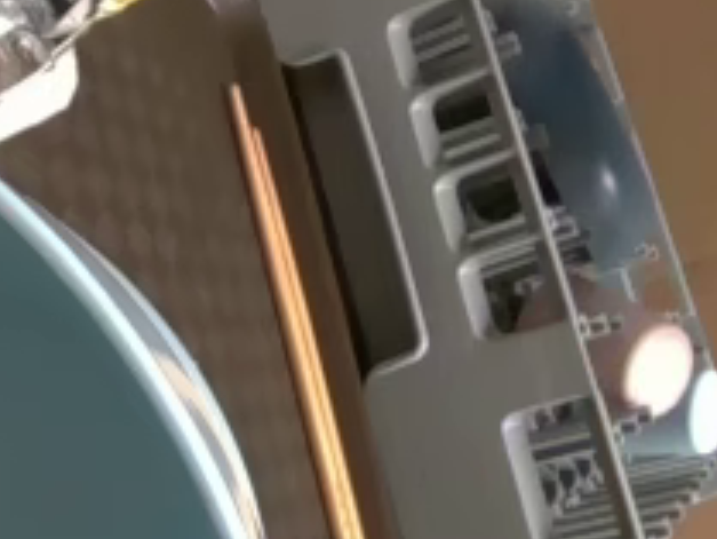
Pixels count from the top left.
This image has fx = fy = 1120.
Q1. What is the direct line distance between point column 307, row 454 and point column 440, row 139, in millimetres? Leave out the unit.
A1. 165

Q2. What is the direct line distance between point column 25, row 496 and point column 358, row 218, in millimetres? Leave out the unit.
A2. 409

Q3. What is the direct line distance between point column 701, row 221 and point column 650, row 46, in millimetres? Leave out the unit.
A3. 179

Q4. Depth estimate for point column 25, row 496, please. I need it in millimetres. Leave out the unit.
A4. 122

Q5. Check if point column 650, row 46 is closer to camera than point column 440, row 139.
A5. no

